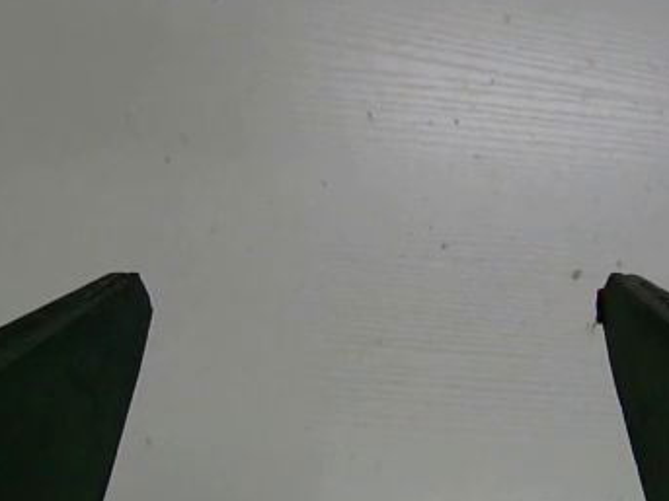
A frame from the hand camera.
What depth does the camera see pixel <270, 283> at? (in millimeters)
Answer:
Approx. 362 mm.
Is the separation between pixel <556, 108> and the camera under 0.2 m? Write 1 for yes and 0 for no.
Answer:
0
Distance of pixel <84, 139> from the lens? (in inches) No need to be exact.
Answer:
Approx. 14 in.
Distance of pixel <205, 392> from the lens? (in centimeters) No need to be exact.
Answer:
Approx. 36 cm.
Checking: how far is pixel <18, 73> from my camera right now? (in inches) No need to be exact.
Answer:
Approx. 14 in.
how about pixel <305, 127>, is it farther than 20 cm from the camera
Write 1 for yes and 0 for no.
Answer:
1
